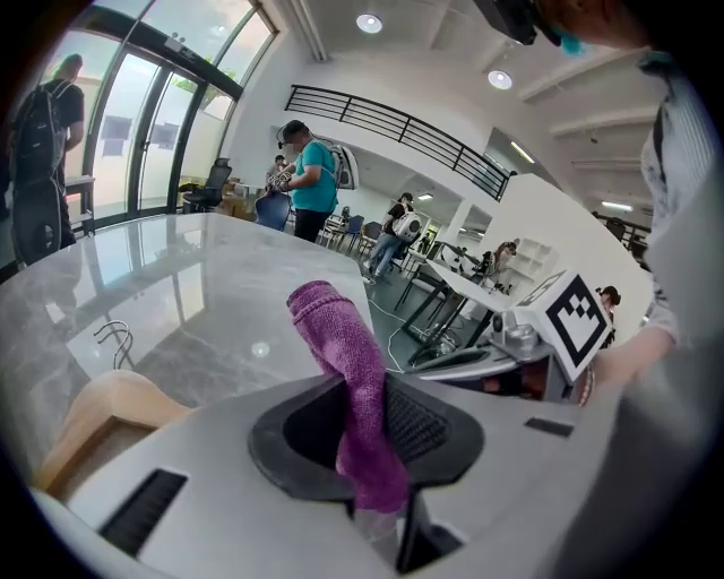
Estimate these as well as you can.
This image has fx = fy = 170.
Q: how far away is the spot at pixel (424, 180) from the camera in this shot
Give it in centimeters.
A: 407.9 cm
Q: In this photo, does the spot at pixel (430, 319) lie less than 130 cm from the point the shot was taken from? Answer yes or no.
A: no
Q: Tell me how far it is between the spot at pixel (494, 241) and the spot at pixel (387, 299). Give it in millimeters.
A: 3415 mm
